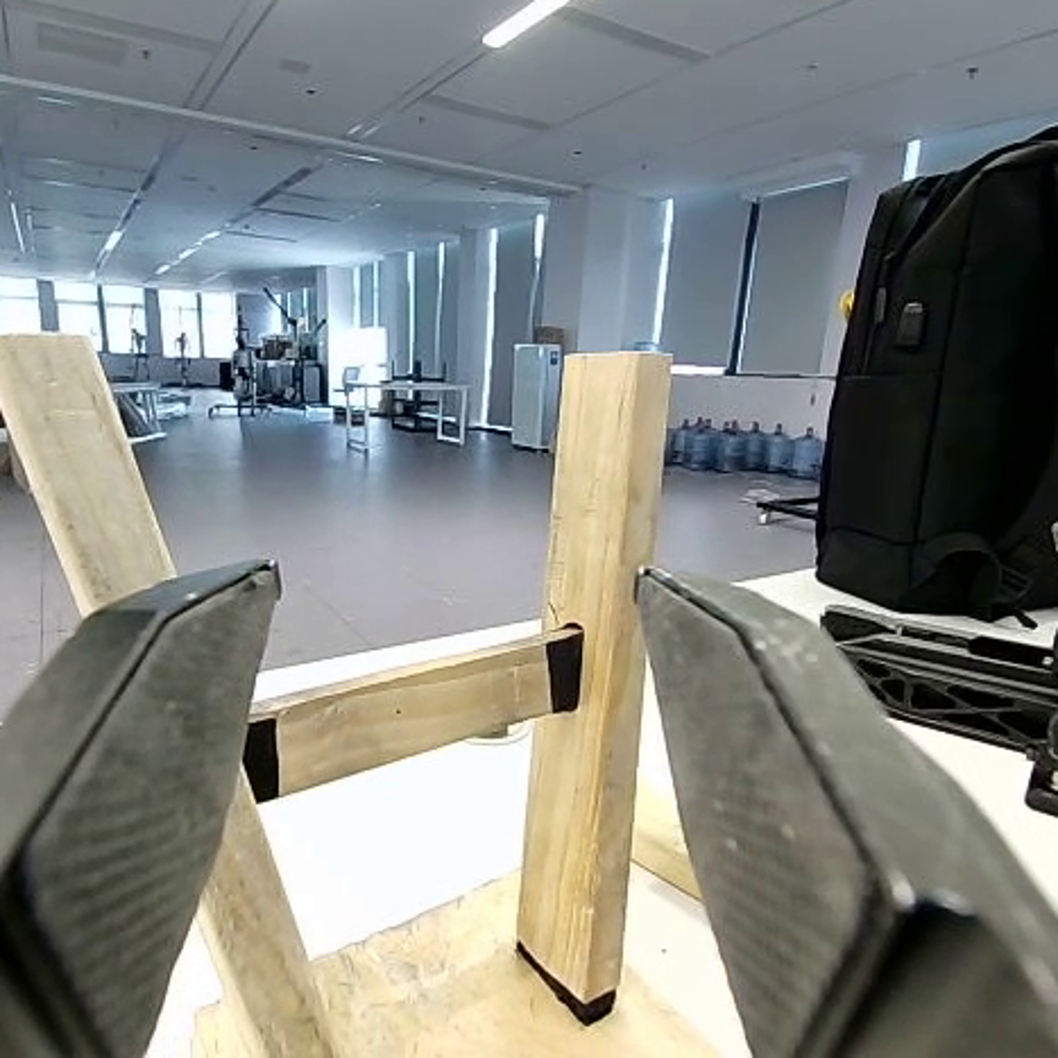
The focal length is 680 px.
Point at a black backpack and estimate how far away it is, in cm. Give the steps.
Position in the image: (954, 463)
Edges: (979, 617), (1025, 142)
Size in the image = √((1025 − 979)² + (617 − 142)²) = 477 px
Physical size ≈ 41.1 cm
Distance = focal length × physical size / size in the image = 680 × 41.1 / 477 = 58.6 cm
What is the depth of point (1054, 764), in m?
0.210
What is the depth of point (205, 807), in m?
0.078
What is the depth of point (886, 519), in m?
0.665
